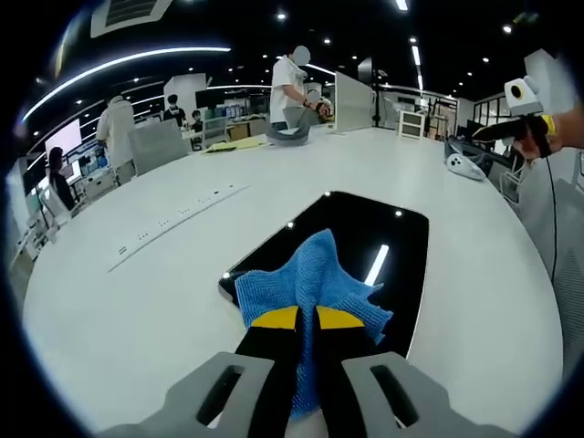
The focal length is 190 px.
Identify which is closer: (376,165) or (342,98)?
(376,165)

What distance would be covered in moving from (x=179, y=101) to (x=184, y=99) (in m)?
0.197

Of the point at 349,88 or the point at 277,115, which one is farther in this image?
the point at 277,115

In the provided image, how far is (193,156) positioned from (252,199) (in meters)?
0.598

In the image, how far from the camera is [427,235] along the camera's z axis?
0.195 meters

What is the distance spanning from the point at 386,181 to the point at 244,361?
0.376 m

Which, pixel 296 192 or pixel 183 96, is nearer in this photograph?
pixel 296 192

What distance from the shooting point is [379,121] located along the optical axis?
1763mm

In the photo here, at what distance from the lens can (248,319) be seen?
111 mm

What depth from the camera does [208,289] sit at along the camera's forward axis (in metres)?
0.150

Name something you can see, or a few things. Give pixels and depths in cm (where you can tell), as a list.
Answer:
- glossy black rounded mirror (383, 228)
- nubbly blue cloth (310, 285): 12.7 cm

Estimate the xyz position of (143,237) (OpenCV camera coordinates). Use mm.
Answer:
(-237, 21, 215)

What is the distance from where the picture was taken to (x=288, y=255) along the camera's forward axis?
18.0cm

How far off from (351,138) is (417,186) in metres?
0.593

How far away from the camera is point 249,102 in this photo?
5.019 meters

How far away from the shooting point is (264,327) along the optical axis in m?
0.080

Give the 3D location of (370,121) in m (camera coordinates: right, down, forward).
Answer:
(0.586, -0.868, 1.407)

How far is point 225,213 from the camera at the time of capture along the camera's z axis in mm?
263
